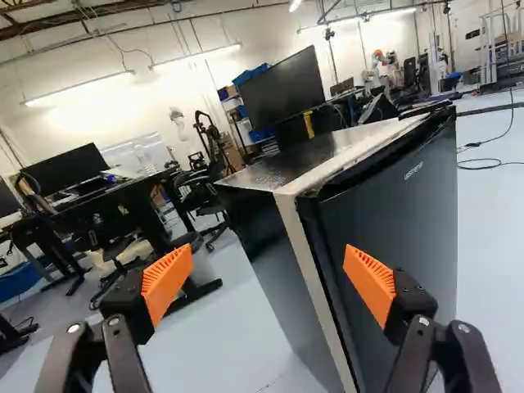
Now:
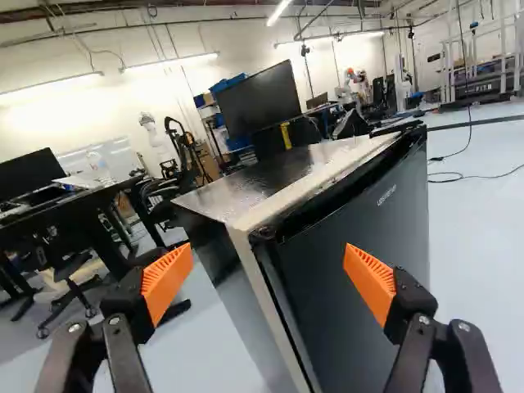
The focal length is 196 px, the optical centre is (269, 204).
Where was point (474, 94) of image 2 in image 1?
[518, 73]
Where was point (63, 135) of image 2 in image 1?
[102, 132]
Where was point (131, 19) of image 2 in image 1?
[157, 16]
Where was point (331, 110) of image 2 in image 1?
[357, 95]
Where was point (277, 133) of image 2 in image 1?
[301, 123]
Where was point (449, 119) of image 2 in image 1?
[489, 101]
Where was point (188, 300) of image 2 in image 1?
[219, 279]
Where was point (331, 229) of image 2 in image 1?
[361, 196]
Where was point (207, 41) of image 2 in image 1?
[230, 32]
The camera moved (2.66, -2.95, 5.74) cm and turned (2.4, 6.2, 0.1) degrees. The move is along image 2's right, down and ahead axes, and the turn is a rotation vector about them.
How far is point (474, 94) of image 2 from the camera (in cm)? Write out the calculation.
Same point in image 1: (518, 73)
Lens distortion: too large to triangulate
Estimated depth ≈ 418.5 cm
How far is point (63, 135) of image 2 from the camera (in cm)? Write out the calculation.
Same point in image 1: (102, 132)
Lens distortion: too large to triangulate
Estimated depth ≈ 347.9 cm
